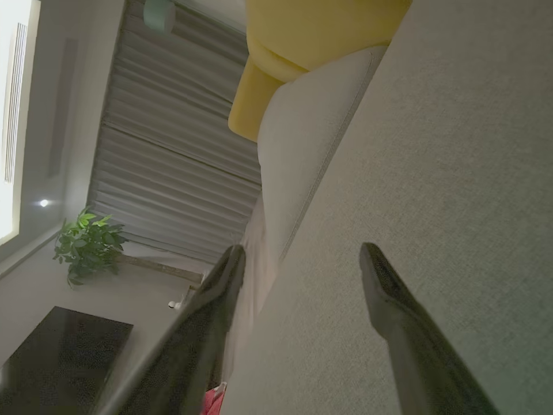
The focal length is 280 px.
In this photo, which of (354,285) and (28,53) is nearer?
(354,285)

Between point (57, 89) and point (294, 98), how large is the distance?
122.56 inches

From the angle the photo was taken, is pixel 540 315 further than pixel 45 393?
No

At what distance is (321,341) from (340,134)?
17.37 inches

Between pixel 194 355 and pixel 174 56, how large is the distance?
3.912 meters

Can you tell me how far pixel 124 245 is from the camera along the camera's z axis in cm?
388.7

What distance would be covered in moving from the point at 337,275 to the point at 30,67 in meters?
3.389

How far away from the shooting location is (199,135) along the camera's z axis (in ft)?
12.150

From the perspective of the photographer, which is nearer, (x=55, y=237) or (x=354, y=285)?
(x=354, y=285)

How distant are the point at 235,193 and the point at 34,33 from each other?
7.972ft

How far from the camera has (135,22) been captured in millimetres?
3264

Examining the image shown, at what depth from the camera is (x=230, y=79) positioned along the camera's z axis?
3.501m

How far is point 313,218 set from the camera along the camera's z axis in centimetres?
39.7

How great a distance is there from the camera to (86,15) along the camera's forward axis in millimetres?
3107

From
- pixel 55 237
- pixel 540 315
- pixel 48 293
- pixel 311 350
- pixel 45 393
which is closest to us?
pixel 540 315

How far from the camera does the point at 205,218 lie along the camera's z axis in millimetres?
4122

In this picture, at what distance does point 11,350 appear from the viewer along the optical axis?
7.293 ft

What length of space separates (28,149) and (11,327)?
66.33 inches

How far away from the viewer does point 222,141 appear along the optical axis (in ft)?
12.296

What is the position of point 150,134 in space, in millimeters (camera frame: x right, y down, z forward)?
(-1543, -893, 3668)

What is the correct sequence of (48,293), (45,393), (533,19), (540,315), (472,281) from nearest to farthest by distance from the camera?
(540,315) < (472,281) < (533,19) < (45,393) < (48,293)

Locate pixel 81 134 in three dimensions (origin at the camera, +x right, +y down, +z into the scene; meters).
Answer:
(-2.300, -0.856, 3.557)

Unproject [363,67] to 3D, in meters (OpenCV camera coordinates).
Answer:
(0.174, -0.278, 0.572)
